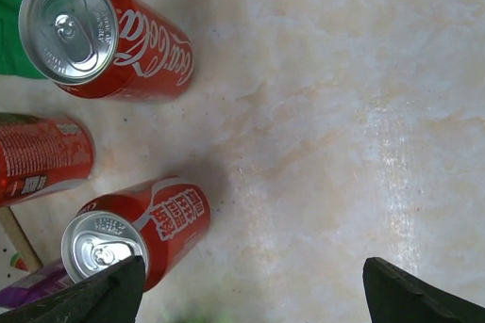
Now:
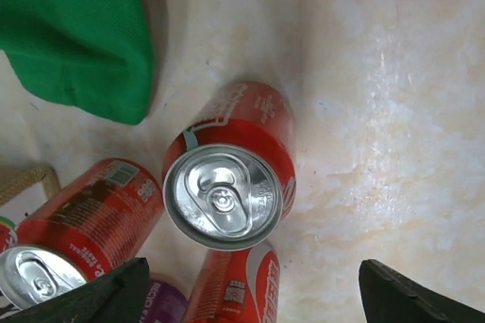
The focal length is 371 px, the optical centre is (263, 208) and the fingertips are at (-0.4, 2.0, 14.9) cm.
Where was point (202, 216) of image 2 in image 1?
[57, 53]
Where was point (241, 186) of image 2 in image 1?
[81, 14]
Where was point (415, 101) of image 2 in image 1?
[294, 10]
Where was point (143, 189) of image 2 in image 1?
[65, 126]
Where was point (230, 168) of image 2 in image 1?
out of view
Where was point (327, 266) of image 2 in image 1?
[259, 202]
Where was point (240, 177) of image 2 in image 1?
[78, 6]
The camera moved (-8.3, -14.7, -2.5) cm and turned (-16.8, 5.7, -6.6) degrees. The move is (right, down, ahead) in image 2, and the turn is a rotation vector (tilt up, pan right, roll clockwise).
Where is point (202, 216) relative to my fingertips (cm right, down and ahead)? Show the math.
Match in image 1: (57, 53)
Lens distortion: small
Corrected for the turn = (57, 53) rotated by (16.8, -5.7, 6.6) degrees = (-14, -151)
Parallax in y = -151 − 216 = -367 px
Pixels from centre = -151 − 208 = -359 px
Depth = (focal length × move down − pixels from centre × move ahead) ÷ parallax = (371 × (-14.7) − (-359) × (-2.5)) ÷ (-367) = (-5453.7 − 897.5) ÷ (-367) = -6351.2 ÷ (-367) = 17.3 cm
Right of the camera = (x − centre x) × depth ÷ focal length = (202 − 263) × 17.3 ÷ 371 = -2.8 cm
Down from the camera = (y − centre y) × depth ÷ focal length = (216 − 208) × 17.3 ÷ 371 = 0.4 cm
From the fingertips = (right, down, depth) − fingertips = (-2.8, 0.4, 17.3) − (-0.4, 2.0, 14.9) = (-2.4, -1.6, 2.4) cm
If I closed now, would that point be between the fingertips? no
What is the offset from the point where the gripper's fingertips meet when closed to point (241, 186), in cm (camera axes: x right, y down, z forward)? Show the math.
Match in image 1: (81, 14)
Lens distortion: small
Corrected for the turn = (81, 14) rotated by (16.8, -5.7, 6.6) degrees = (16, -208)
Parallax in y = -208 − 186 = -394 px
Pixels from centre = -208 − 208 = -416 px
Depth = (focal length × move down − pixels from centre × move ahead) ÷ parallax = (371 × (-14.7) − (-416) × (-2.5)) ÷ (-394) = (-5453.7 − 1040) ÷ (-394) = -6493.7 ÷ (-394) = 16.5 cm
Right of the camera = (x − centre x) × depth ÷ focal length = (241 − 263) × 16.5 ÷ 371 = -1.0 cm
Down from the camera = (y − centre y) × depth ÷ focal length = (186 − 208) × 16.5 ÷ 371 = -1.0 cm
From the fingertips = (right, down, depth) − fingertips = (-1.0, -1.0, 16.5) − (-0.4, 2.0, 14.9) = (-0.6, -3.0, 1.6) cm
If I closed now, would that point be between the fingertips? no
